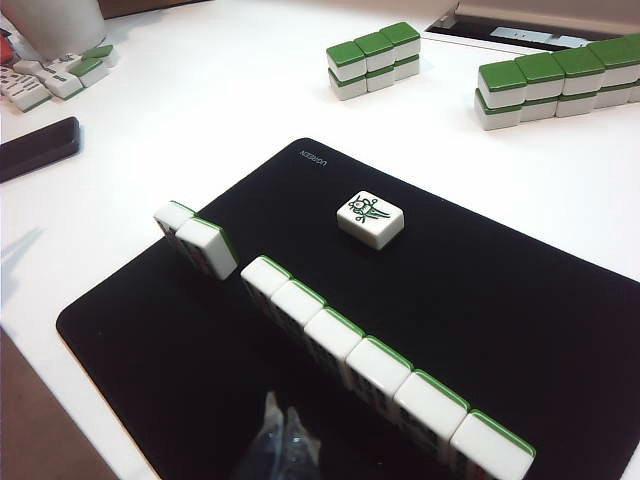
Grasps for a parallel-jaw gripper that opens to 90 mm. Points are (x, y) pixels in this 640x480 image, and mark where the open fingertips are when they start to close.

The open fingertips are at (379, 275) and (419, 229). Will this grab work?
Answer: No

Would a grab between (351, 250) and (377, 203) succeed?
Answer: Yes

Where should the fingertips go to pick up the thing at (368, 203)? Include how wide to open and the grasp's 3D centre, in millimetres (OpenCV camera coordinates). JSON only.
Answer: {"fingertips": [[324, 234], [420, 233]], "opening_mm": 76, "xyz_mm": [36, -4, 362]}

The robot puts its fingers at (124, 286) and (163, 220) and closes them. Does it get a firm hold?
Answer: No

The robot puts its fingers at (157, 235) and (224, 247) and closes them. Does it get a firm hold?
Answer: No

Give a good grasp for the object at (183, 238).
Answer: [[174, 266], [226, 230]]

